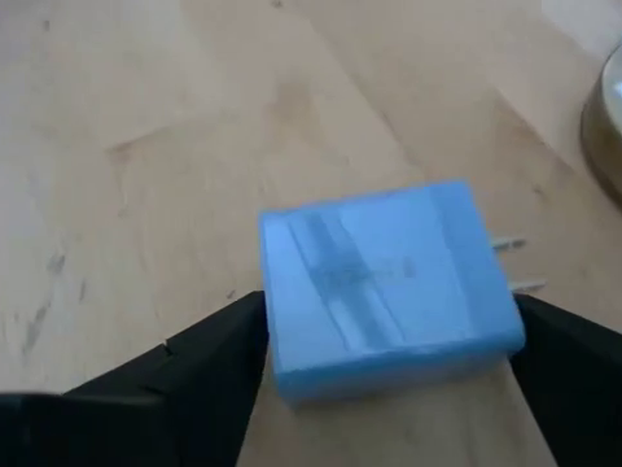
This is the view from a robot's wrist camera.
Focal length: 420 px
The light blue block at (382, 284) — depth? A rough figure will do.
Approximately 9 centimetres.

From the camera's viewpoint, is point (446, 374) closer in than point (113, 177)?
yes

What is the depth value of point (69, 177)? A rough figure will do.
Estimated at 14 centimetres.

